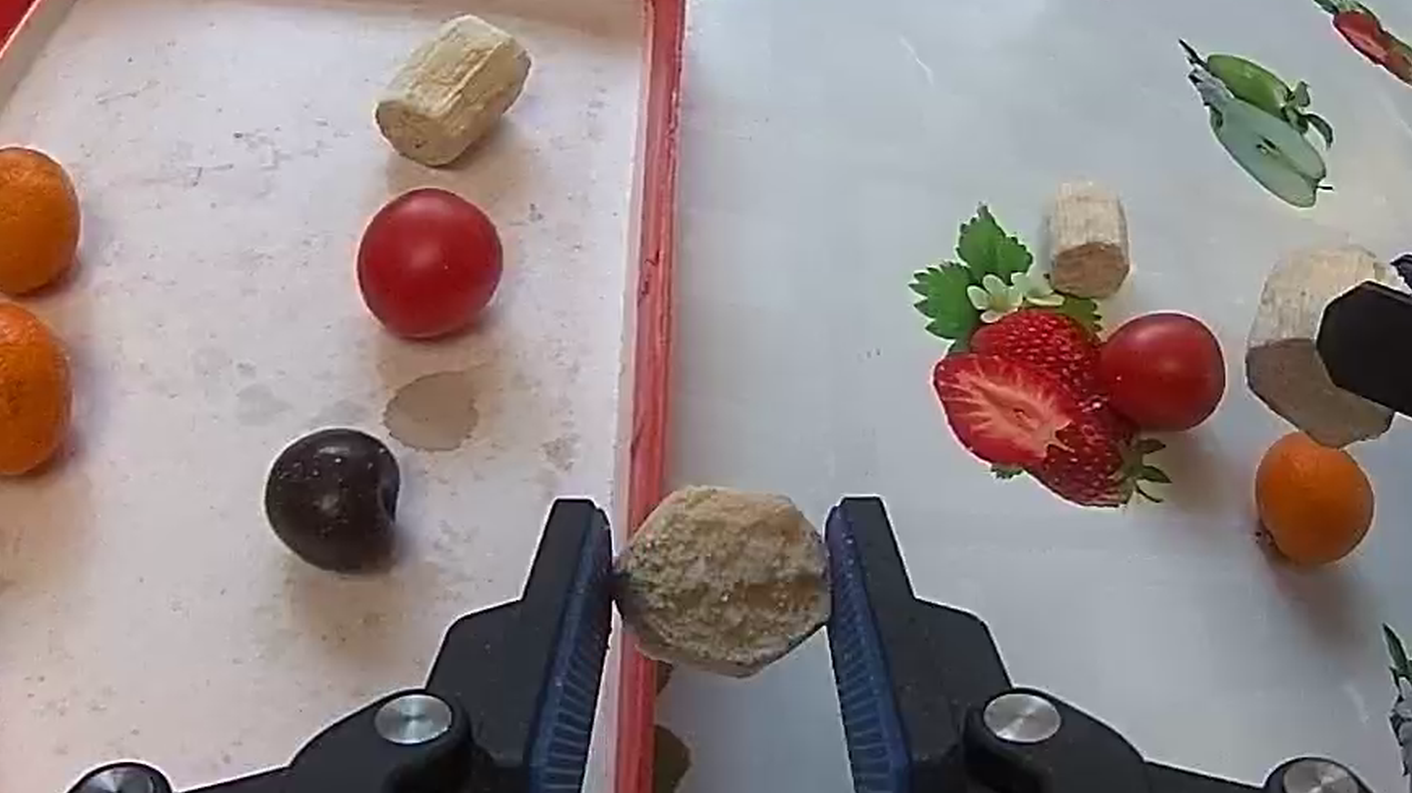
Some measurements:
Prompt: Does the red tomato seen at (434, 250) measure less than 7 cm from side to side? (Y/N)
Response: Y

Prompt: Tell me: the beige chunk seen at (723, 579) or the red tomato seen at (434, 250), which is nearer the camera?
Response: The beige chunk sits closer.

